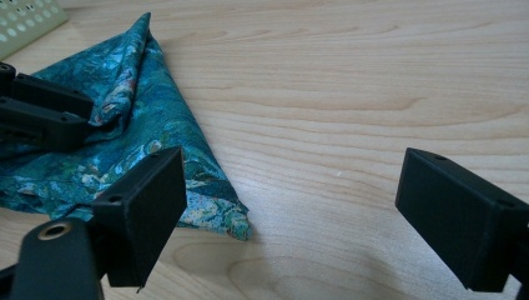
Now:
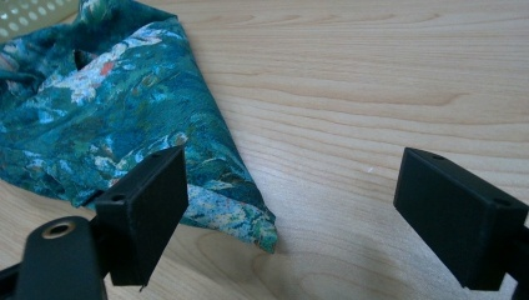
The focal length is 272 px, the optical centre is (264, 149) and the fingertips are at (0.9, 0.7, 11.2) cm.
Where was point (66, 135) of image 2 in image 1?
[55, 158]
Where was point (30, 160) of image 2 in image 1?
[21, 184]
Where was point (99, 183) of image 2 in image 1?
[85, 198]
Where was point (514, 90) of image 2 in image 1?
[465, 93]
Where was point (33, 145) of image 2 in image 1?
[23, 170]
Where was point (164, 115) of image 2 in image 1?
[140, 128]
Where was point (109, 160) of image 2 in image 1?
[93, 176]
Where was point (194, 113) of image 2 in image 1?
[167, 121]
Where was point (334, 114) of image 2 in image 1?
[305, 122]
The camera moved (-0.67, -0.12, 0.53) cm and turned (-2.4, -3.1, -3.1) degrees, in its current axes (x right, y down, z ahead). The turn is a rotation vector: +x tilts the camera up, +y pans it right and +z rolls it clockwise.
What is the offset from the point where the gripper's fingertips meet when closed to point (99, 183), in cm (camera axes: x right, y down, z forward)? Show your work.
Same point in image 1: (85, 198)
Lens distortion: small
Corrected for the turn = (85, 198) rotated by (2.4, 3.1, 3.1) degrees = (104, 176)
Shift in y = 176 - 183 = -7 px, too small to triangulate
Depth ~ 13.6 cm
Right of the camera = (x - centre x) * depth / focal length = (99 - 264) * 13.6 / 272 = -8.2 cm
Down from the camera = (y - centre y) * depth / focal length = (183 - 149) * 13.6 / 272 = 1.7 cm
Offset = (right, down, depth) - fingertips = (-8.2, 1.7, 13.6) - (0.9, 0.7, 11.2) = (-9.1, 1.0, 2.4) cm
Between the fingers? no
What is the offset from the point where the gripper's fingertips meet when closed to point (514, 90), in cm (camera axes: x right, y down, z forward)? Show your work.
Same point in image 1: (465, 93)
Lens distortion: small
Corrected for the turn = (465, 93) rotated by (2.4, 3.1, 3.1) degrees = (494, 90)
Shift in x = 494 - 514 = -20 px
Pixels from centre = 494 - 264 = 230 px
Depth = (focal length * move right - pixels from centre * move ahead) / shift = (272 * (-0.67) - 230 * 0.53) / (-20) = (-182.24 - 121.9) / (-20) = -304.14 / (-20) = 15.2 cm
Right of the camera = (x - centre x) * depth / focal length = (514 - 264) * 15.2 / 272 = 14.0 cm
Down from the camera = (y - centre y) * depth / focal length = (90 - 149) * 15.2 / 272 = -3.3 cm
Offset = (right, down, depth) - fingertips = (14.0, -3.3, 15.2) - (0.9, 0.7, 11.2) = (13.1, -4.0, 4.0) cm
Between the fingers? no
